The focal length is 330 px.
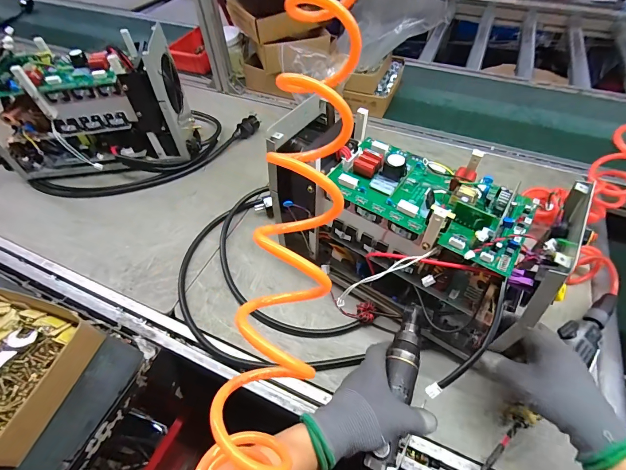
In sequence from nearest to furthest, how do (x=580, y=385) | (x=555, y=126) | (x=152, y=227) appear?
(x=580, y=385), (x=152, y=227), (x=555, y=126)

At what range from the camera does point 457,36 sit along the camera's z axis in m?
1.378

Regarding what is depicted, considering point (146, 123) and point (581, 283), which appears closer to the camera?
point (581, 283)

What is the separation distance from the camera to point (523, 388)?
1.123ft

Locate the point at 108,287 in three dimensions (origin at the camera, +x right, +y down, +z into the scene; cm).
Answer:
(-34.2, 8.8, 54.9)

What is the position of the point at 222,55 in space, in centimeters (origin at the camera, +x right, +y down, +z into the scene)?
(-23.6, -46.7, 85.5)

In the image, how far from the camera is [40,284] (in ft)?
1.831

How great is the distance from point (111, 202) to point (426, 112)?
760mm

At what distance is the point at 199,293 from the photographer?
21.00 inches

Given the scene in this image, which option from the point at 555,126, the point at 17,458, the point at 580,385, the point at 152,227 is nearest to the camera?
the point at 580,385

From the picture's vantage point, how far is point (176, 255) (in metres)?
0.581

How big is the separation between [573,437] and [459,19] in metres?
1.510

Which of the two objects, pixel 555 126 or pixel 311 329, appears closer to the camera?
pixel 311 329

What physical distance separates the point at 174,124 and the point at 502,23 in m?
1.319

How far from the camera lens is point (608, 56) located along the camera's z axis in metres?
1.412

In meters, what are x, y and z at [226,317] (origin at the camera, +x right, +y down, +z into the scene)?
(-0.134, 0.127, 0.507)

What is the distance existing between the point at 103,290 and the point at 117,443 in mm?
367

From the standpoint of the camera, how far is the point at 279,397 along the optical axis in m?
0.440

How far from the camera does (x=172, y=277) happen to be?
55.6 centimetres

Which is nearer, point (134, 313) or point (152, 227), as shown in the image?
point (134, 313)

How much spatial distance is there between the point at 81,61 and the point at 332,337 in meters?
0.678

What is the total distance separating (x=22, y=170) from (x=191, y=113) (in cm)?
37.3

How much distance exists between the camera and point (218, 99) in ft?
2.777
